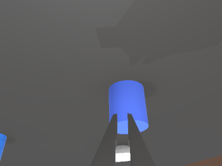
Q1. what depth is the bowl located at (122,156) at
A1. Somewhere near 49.1 centimetres.

Q2. How much do the fingers need to go left or right to get in line with the cylinder located at (128,102)?
A2. Roughly 0.6 centimetres to the right for the cylinder located at (128,102).

